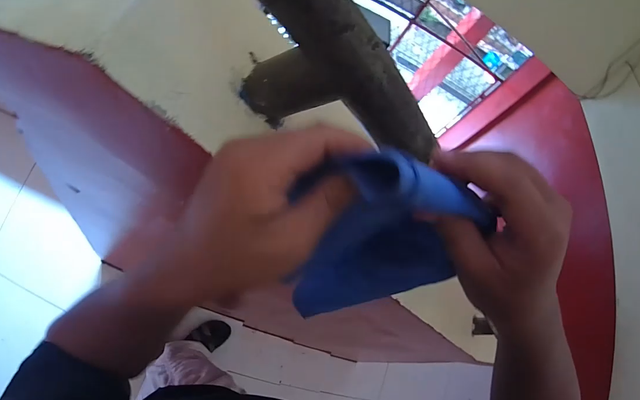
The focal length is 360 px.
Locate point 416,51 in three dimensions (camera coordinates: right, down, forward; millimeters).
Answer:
(1655, -2351, 5380)

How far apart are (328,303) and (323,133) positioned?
179 millimetres

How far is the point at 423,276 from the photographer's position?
0.243 meters

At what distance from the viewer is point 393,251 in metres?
0.234

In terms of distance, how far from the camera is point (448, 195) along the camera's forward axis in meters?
0.165

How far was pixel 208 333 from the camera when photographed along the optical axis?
126.6 centimetres

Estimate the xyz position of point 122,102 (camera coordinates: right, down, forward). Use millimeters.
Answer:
(-142, -71, 227)

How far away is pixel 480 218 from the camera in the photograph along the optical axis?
0.182 metres

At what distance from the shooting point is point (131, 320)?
22.0 cm

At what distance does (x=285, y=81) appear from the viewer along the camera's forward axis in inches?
11.46

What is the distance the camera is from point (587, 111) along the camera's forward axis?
2272mm

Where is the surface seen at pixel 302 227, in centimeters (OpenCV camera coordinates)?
(-0.8, 1.4, 17.8)

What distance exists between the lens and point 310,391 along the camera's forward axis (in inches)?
65.24
